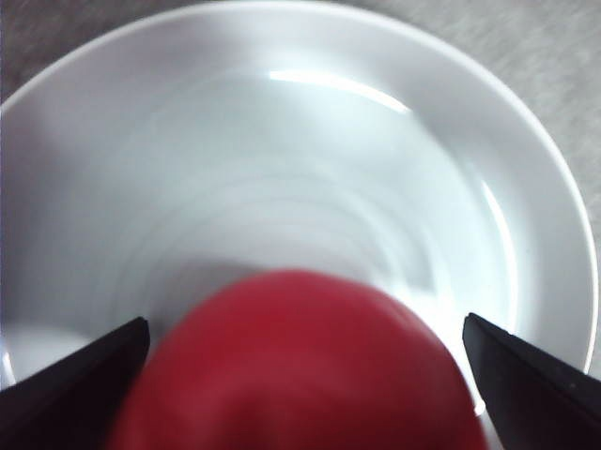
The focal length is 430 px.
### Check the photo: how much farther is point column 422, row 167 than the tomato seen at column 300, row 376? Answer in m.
~0.033 meters.

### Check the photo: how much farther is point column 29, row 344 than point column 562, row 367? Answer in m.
~0.034 meters.

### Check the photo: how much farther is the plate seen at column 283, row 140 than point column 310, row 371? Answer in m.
~0.026 meters.

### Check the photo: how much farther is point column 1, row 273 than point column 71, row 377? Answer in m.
~0.025 meters.

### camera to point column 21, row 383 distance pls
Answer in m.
~0.086 meters.

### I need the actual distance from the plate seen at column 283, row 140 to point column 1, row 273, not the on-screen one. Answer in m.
~0.083 meters.

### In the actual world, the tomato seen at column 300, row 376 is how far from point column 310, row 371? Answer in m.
~0.002 meters.

